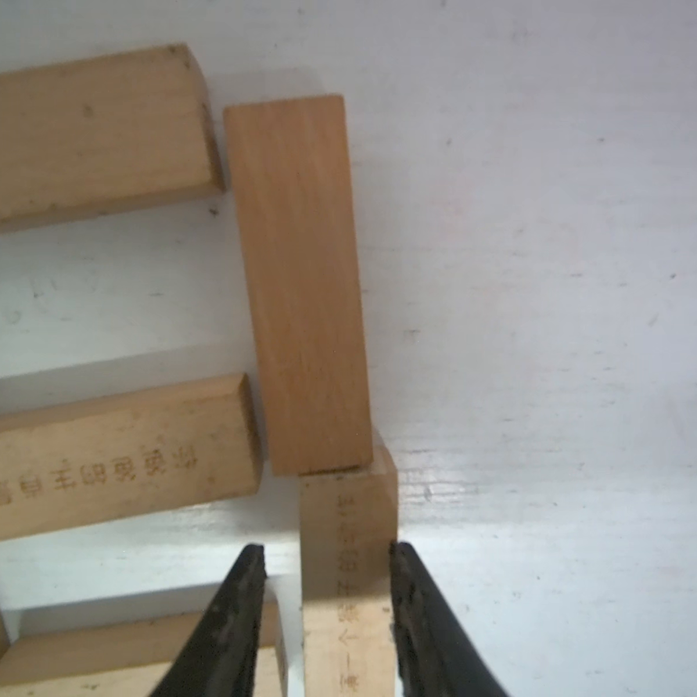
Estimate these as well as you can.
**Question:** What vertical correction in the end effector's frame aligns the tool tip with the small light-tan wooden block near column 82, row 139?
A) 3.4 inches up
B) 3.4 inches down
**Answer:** A) 3.4 inches up

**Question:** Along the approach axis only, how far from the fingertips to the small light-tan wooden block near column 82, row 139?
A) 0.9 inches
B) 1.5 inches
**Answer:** A) 0.9 inches

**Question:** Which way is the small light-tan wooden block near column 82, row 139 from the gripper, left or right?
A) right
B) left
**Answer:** B) left

